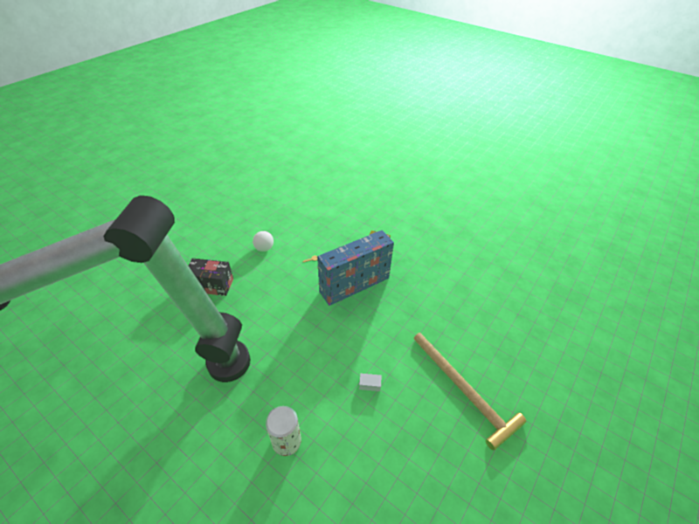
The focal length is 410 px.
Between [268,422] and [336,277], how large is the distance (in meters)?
0.427

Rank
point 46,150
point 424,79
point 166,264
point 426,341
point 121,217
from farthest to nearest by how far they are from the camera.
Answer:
point 424,79, point 46,150, point 426,341, point 166,264, point 121,217

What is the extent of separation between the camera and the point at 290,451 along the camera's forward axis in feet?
2.934

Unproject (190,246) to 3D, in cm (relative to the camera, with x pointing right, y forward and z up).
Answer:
(-53.1, 135.6, 5.1)

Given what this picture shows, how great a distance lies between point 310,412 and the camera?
979mm

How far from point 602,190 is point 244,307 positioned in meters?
1.449

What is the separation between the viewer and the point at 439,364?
3.465 feet

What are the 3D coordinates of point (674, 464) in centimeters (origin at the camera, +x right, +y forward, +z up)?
(73.5, 91.5, -45.7)

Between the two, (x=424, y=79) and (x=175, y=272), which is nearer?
(x=175, y=272)

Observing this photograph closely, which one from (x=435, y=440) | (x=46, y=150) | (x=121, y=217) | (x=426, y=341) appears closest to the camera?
(x=121, y=217)

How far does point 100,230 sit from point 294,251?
696 mm

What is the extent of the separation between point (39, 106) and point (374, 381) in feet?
7.058

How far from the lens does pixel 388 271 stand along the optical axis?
1.246 meters

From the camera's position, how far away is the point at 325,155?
1.750m

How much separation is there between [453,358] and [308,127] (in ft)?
4.297

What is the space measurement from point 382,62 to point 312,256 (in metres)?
1.679

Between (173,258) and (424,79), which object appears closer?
(173,258)

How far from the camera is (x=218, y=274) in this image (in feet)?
3.839

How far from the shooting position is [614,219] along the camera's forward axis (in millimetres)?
1497

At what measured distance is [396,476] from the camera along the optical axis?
886mm

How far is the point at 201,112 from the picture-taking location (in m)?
1.994

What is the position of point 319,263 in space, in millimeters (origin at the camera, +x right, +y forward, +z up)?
(-84, 1125, -4)
